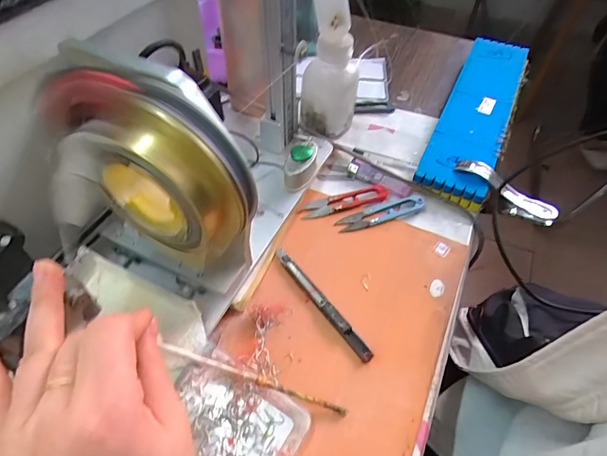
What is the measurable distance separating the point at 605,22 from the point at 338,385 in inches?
59.59

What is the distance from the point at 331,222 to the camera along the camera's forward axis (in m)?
0.427

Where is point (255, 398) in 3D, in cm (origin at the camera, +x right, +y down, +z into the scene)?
(-3.8, 13.5, 31.4)

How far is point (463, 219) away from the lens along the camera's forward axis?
1.426 ft

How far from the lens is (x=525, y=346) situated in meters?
0.341

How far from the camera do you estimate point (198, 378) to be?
1.054 ft

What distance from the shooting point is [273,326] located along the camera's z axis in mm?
354

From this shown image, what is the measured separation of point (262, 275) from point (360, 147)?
20.7 cm

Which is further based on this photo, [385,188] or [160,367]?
[385,188]

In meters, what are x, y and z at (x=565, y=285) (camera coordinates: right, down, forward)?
(0.851, 0.186, 1.286)

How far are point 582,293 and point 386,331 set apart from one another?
1.251 metres

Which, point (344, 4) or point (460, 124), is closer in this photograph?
point (344, 4)

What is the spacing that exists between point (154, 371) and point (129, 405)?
1.43 inches

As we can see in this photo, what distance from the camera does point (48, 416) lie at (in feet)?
0.553

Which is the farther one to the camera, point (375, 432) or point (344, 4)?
point (344, 4)

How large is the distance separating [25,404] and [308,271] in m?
0.248

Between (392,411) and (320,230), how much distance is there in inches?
7.27

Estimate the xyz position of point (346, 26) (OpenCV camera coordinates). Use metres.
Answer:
(0.046, -0.211, 0.416)

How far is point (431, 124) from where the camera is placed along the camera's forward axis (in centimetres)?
53.2

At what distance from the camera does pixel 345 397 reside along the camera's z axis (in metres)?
0.317

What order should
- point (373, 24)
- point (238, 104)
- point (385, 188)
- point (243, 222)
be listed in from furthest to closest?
1. point (373, 24)
2. point (238, 104)
3. point (385, 188)
4. point (243, 222)

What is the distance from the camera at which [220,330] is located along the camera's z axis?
35.1cm

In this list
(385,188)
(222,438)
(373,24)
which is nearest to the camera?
(222,438)
